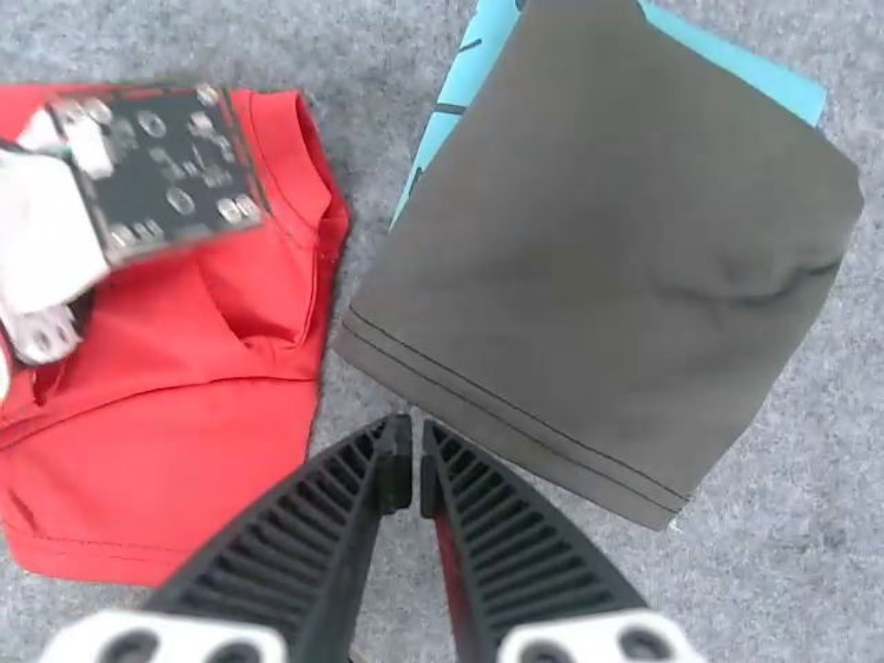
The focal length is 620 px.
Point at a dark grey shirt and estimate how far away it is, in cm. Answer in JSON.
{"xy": [607, 261], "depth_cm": 24.1}
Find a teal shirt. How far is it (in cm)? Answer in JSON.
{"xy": [477, 54], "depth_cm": 24.6}
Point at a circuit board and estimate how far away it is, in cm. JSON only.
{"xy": [152, 167], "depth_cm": 15.1}
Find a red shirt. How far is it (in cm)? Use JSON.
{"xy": [166, 401], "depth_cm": 26.2}
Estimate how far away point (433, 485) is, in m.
0.12
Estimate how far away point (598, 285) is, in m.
0.24
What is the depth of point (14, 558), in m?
0.26
